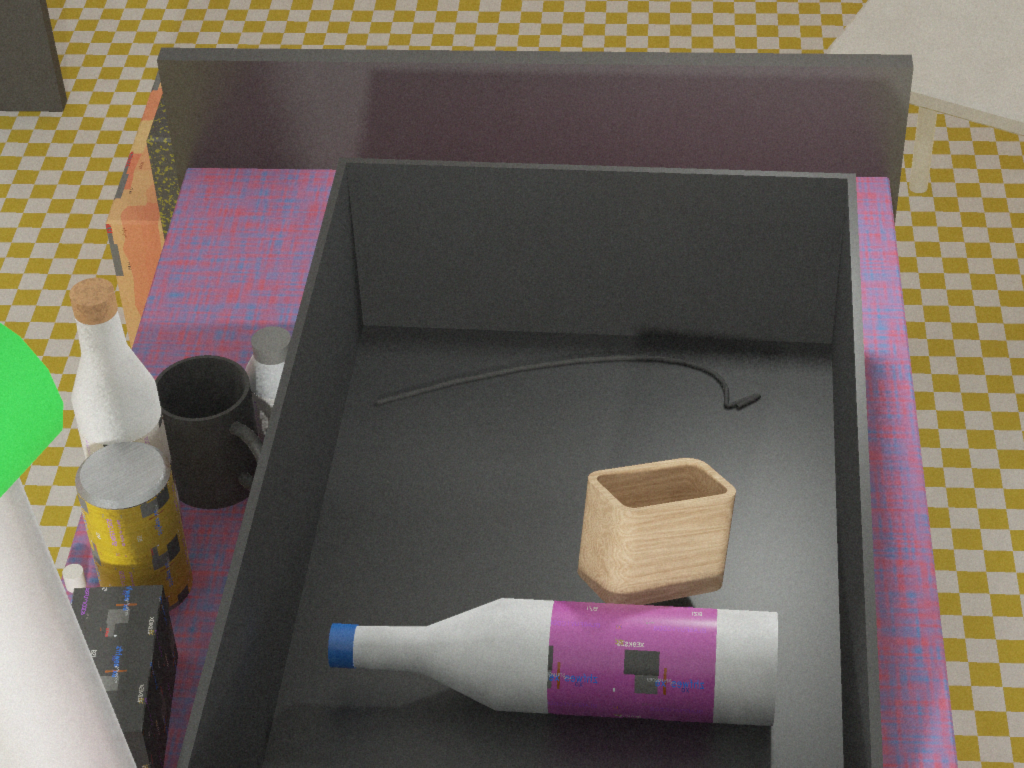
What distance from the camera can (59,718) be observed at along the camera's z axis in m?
1.00

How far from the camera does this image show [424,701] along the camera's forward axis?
141.1cm

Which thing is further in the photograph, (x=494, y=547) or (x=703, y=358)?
(x=703, y=358)

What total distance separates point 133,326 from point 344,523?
1.47 metres

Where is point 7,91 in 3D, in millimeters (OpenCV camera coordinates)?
(-839, -486, 3404)

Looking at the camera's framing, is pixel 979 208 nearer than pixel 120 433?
No

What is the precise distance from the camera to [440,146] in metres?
1.85

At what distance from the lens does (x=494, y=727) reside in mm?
1393

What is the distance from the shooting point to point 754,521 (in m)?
1.53

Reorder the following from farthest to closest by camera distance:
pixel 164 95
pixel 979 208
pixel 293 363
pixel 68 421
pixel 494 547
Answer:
pixel 979 208 → pixel 68 421 → pixel 164 95 → pixel 494 547 → pixel 293 363

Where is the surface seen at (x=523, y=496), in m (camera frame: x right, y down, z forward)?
(0.009, 0.085, 1.555)

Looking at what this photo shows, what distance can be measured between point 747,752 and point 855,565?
0.15m

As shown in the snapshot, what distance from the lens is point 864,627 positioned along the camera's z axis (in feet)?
4.07

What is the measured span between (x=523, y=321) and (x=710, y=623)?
1.354ft

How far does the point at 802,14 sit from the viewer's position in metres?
3.58

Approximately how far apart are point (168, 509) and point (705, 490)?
376 millimetres

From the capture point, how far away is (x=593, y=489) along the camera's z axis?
1400 millimetres
